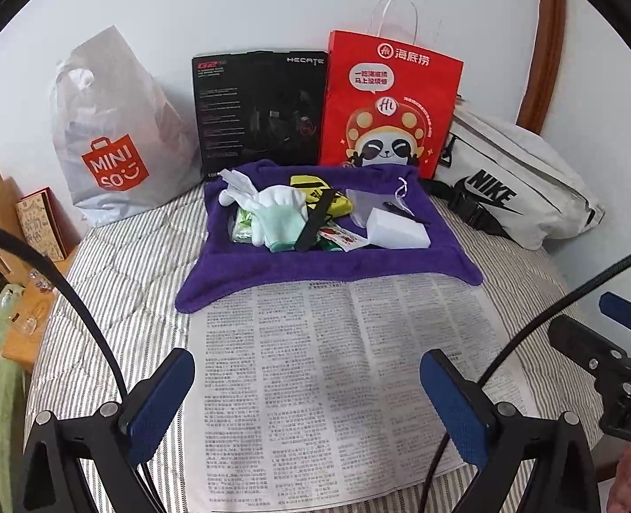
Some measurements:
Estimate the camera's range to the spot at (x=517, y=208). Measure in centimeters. 38.5 cm
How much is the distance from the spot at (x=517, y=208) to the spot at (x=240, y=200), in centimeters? 46.1 cm
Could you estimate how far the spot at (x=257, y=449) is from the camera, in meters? 0.183 m
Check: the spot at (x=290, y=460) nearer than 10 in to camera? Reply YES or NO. YES
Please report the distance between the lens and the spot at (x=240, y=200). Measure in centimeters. 31.7 cm
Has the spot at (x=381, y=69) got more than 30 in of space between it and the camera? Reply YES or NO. NO
